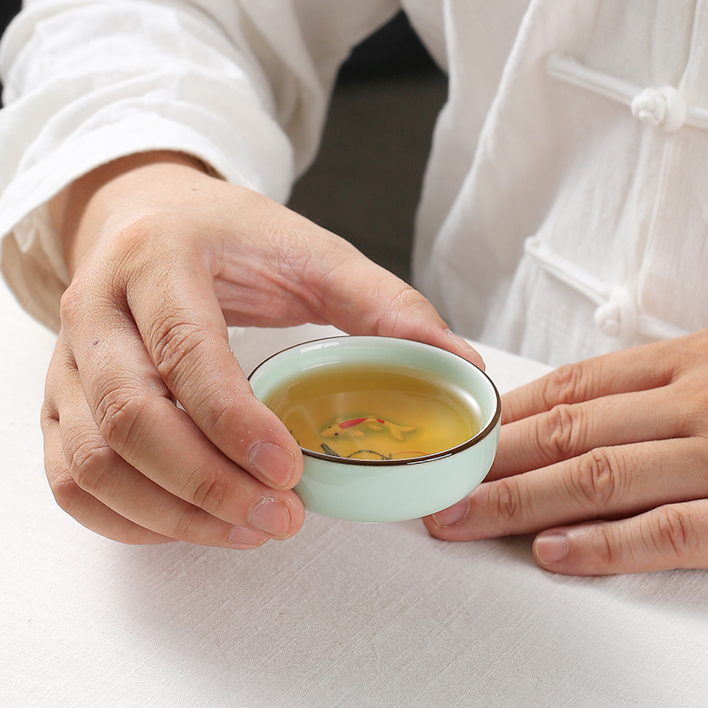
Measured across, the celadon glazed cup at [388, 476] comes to 0.069 meters.
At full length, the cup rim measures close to 0.068 meters.
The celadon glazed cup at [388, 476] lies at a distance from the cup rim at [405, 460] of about 0.006 meters.
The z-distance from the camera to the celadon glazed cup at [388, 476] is 0.304 meters.
